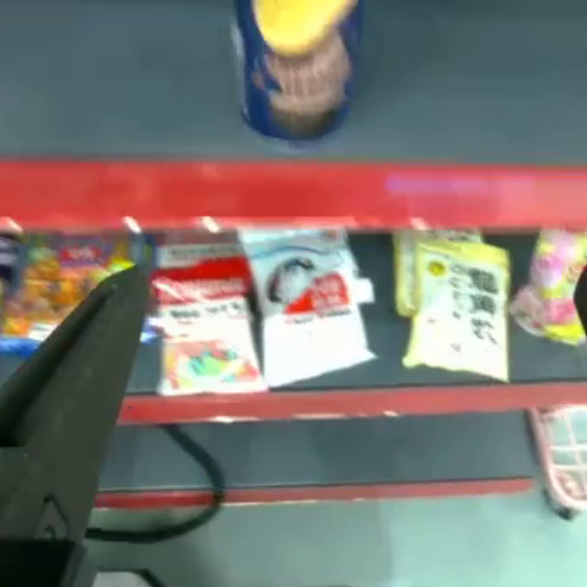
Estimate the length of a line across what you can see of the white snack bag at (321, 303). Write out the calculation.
Physical size ≈ 11.7 cm
Edge pixels: (262, 314), (354, 298)
Size in pixels = √((354 - 262)² + (314 - 298)²) = 93 px
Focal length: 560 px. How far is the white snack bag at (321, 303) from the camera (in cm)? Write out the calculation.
Distance = focal length · physical size / size in pixels = 560 · 11.7 / 93 = 70.5 cm
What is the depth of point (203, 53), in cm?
35.1
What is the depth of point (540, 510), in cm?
113.5
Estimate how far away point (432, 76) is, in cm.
35.1
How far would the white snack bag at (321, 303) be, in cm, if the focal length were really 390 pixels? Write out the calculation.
Distance = focal length · physical size / size in pixels = 390 · 11.7 / 93 = 49.1 cm
